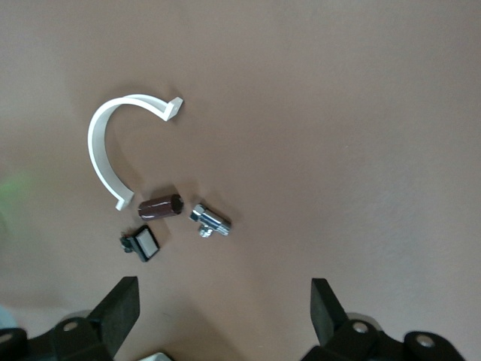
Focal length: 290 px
What move in the plane perpendicular to the gripper's axis makes the tool tip face the white curved clip at column 101, row 151 head-on in centimeters? Format: JSON Positive means right and up. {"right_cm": -19.4, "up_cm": 8.6}
tcp to the small fitting at column 211, row 220 along the approach axis, how far
Measure in centimeters. Format: JSON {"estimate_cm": 24.0}
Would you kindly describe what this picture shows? A white curved piece, a dark brown cylinder, a shiny silver metal fitting and a small black item with a pale square face lie on a brownish surface, with black gripper fingers at the bottom edge.
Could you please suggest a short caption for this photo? Small parts on a plain surface
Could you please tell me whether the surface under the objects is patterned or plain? Mostly plain and smooth
